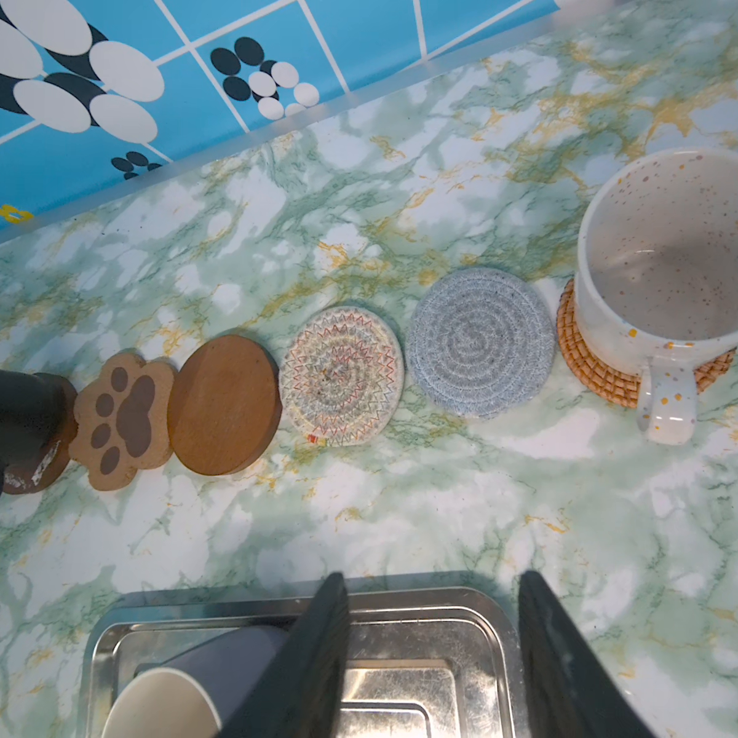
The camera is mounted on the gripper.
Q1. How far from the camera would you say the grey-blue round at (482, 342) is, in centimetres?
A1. It's 29.8 cm away.

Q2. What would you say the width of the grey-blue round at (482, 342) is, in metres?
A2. That'd be about 0.108 m.

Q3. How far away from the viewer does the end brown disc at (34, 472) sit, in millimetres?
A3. About 385 mm from the camera.

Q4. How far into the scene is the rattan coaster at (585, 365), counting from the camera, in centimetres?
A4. It's about 27.5 cm away.

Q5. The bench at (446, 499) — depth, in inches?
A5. Maybe 11.2 in.

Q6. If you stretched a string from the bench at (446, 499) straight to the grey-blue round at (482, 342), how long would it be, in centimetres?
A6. They're about 10.6 cm apart.

